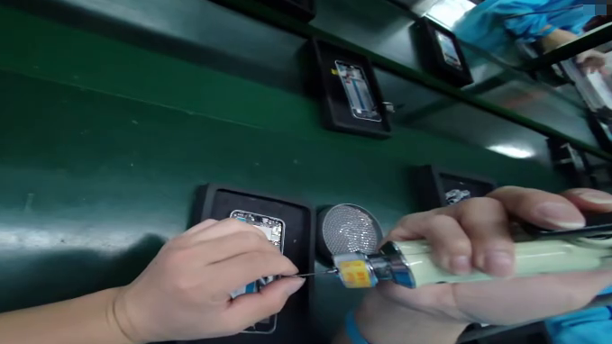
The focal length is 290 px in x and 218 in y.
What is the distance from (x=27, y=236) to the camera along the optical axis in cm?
17.9

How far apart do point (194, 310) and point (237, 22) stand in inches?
22.75

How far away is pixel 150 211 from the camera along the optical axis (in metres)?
0.264

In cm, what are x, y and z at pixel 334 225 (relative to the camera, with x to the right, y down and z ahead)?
(3.6, 9.7, 41.7)

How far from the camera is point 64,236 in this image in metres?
0.198

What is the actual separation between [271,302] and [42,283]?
19.7cm

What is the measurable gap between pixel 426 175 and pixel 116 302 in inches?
25.60

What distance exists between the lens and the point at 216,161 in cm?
34.9

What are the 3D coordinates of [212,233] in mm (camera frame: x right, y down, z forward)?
(-59, 53, 176)

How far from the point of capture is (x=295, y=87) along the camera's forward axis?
523 mm

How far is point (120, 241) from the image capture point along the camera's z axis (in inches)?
9.06

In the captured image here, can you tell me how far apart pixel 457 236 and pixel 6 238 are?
0.312 m

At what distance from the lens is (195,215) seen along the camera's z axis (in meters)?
0.300

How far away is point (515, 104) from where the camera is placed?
1.520 metres

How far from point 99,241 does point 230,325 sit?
0.161 m

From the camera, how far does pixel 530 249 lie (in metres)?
0.178

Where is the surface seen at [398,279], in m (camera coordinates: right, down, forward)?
(0.049, 0.079, 0.177)
